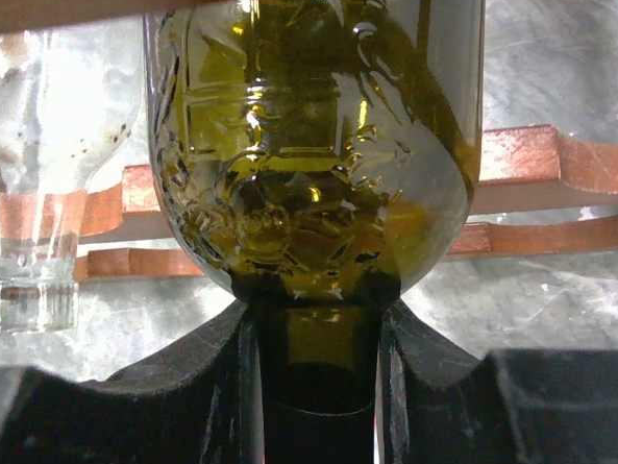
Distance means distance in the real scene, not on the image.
Can you measure the spot at pixel <293, 226> to the spot at pixel <186, 220>?
Answer: The distance is about 1.0 in.
In this picture, how far from the camera is the spot at pixel <186, 220>?
Answer: Estimated at 3.9 in.
How far away does the spot at pixel <258, 309> sit from the point where this was shot?
Answer: The camera is 4.2 in from the spot at pixel <258, 309>.
is the spot at pixel <60, 75> more distant from the lens than the spot at pixel <293, 226>
True or false?
Answer: True.
What's the distance from my viewpoint to the spot at pixel <240, 110>?
Answer: Looks like 3.4 in.
Pick the nearer of the spot at pixel <571, 423> and the spot at pixel <186, 14>.
Answer: The spot at pixel <571, 423> is closer to the camera.
How much is the distance from the spot at pixel <60, 75> to the spot at pixel <258, 309>?
Answer: My estimate is 3.8 in.
